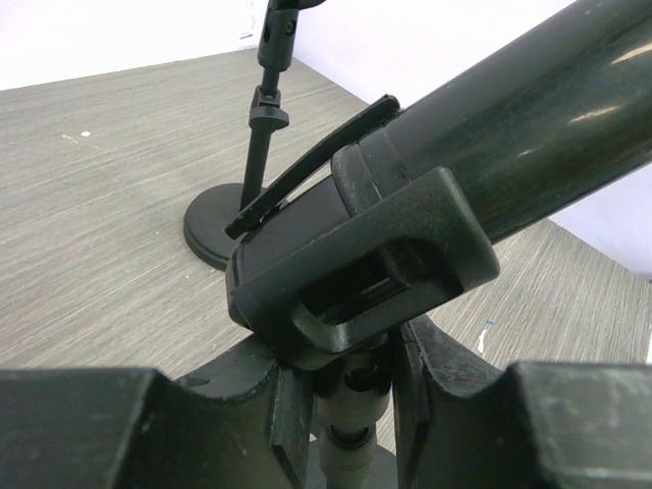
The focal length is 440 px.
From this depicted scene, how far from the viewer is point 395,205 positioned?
7.0cm

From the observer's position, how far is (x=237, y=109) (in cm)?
58.9

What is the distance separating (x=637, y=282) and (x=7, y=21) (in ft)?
2.640

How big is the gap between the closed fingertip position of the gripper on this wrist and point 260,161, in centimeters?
24.6

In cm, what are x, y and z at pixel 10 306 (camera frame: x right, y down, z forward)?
(-22.2, 4.4, 32.6)

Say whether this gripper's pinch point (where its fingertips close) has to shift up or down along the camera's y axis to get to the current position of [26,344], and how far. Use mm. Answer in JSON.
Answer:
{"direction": "down", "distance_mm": 49}

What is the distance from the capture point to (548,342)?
427 mm

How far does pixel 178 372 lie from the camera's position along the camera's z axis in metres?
0.320

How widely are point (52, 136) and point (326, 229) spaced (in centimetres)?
48.5

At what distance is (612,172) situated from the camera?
7.1 cm

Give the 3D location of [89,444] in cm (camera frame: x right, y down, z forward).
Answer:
(-1.6, 1.4, 3.2)

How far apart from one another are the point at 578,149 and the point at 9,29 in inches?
24.52

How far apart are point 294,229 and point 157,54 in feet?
2.139

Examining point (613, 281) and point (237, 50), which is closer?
point (613, 281)

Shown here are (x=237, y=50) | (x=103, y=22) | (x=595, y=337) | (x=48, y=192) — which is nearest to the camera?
(x=48, y=192)

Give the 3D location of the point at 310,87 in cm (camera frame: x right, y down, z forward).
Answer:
(-2.3, -24.5, 69.0)

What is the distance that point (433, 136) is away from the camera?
0.244 ft

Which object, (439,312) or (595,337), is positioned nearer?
(439,312)

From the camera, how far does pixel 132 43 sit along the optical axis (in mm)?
619

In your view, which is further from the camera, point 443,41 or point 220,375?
point 443,41

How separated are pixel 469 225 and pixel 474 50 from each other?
619 mm

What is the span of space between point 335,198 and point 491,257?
0.097 feet

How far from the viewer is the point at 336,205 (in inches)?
3.17

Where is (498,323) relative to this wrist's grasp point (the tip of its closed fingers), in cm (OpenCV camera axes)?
(16.5, 6.1, 28.0)

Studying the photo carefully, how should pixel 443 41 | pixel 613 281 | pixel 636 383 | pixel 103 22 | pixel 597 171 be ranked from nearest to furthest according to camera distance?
pixel 636 383 < pixel 597 171 < pixel 613 281 < pixel 103 22 < pixel 443 41

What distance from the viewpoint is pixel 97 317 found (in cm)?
33.5

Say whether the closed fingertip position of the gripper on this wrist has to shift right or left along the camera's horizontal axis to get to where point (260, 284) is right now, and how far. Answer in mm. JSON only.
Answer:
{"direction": "left", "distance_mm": 21}
